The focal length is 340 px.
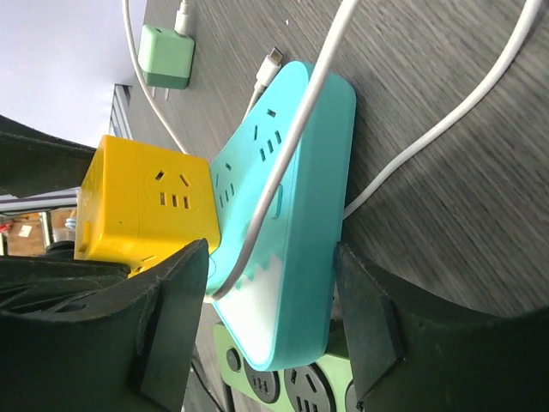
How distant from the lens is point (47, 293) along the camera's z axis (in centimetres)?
15.3

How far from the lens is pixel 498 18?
0.108m

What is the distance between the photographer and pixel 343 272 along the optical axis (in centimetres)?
12.4

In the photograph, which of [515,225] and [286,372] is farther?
[286,372]

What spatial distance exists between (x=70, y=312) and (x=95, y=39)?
520 mm

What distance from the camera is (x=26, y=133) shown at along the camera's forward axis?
16.8cm

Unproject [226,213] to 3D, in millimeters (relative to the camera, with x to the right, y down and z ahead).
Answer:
(-27, 4, 179)

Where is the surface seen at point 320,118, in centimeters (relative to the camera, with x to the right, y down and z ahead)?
(1.8, -3.5, 13.3)

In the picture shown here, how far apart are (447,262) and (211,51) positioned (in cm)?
23.3

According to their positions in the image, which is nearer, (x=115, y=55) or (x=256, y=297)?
(x=256, y=297)

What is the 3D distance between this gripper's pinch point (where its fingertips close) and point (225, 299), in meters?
0.052

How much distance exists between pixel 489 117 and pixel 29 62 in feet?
1.842

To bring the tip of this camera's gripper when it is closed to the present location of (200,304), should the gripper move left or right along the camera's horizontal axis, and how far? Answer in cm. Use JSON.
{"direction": "left", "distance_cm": 2.7}

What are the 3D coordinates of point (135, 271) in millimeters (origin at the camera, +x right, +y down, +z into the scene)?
(-74, 35, 175)

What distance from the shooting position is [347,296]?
0.383ft

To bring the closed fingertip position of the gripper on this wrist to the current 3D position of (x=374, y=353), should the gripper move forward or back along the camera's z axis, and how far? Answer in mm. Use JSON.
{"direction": "back", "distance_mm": 64}

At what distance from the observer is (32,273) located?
13.9 centimetres

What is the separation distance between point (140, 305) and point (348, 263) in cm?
7.0

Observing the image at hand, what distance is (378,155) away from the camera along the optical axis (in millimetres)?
151

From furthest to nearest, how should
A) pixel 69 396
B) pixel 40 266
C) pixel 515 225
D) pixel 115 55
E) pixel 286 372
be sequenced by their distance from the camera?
pixel 115 55
pixel 286 372
pixel 40 266
pixel 515 225
pixel 69 396

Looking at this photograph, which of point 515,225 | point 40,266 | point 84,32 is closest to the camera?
point 515,225

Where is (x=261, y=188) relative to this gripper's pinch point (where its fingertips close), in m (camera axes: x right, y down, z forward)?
(-0.004, -0.026, 0.003)

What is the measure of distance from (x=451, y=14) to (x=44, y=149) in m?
0.194

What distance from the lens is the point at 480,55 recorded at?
0.113 meters

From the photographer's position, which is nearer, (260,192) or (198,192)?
(260,192)

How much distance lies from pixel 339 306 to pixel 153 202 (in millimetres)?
108

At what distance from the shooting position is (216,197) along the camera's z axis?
7.54 inches
